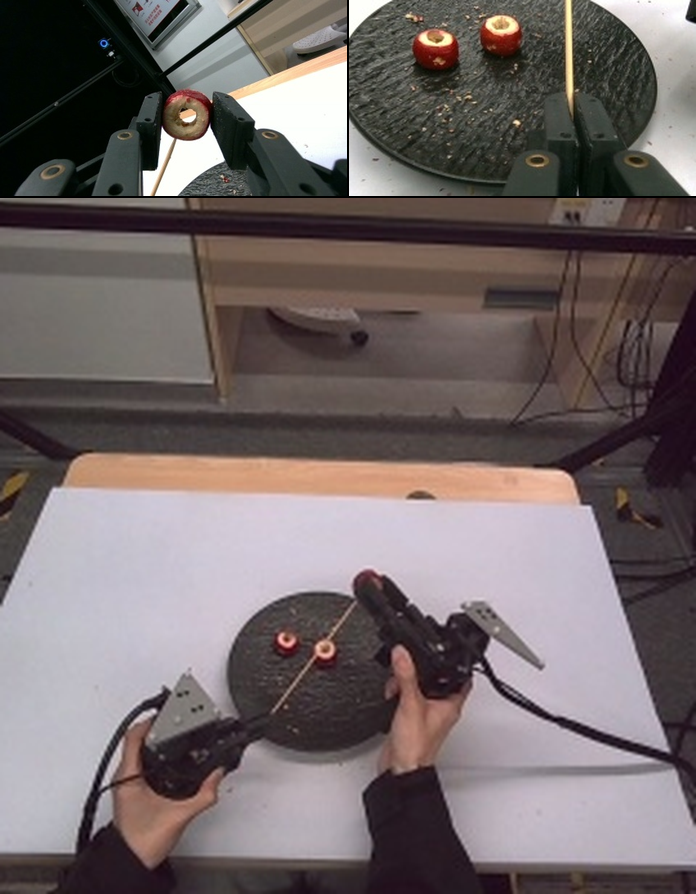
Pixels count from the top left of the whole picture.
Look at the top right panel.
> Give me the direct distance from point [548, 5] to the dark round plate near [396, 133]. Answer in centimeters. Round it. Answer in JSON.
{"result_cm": 17}
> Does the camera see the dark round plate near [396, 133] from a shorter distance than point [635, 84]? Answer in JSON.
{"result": true}
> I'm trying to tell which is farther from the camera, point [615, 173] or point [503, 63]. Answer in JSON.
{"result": "point [503, 63]"}
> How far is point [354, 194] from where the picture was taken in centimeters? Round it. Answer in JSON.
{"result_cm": 14}
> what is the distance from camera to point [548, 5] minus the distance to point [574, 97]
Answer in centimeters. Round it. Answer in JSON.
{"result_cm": 15}
